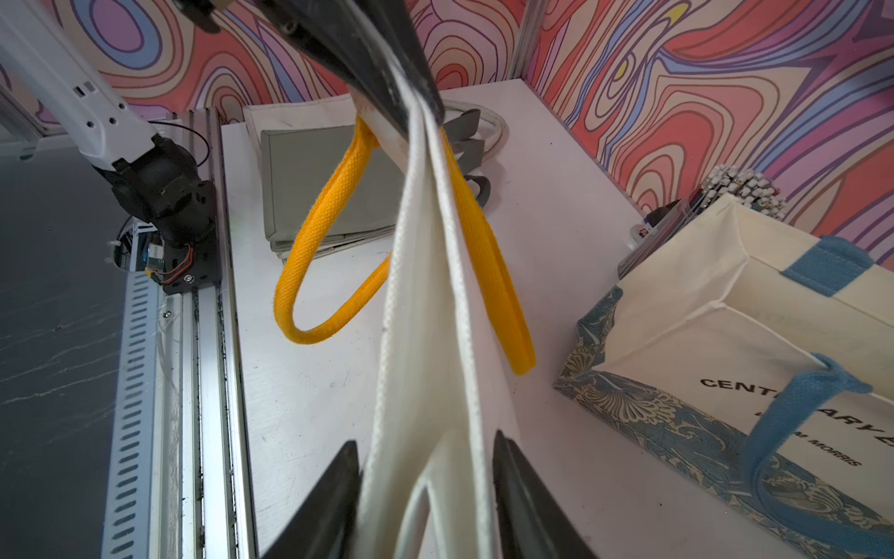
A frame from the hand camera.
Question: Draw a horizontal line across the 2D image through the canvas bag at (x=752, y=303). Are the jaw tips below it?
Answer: yes

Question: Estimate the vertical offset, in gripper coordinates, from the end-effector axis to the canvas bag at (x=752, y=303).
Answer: 6.2 centimetres down

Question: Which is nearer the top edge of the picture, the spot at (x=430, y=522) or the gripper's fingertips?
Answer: the gripper's fingertips

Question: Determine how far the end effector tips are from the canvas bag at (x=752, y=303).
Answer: 36.1 centimetres

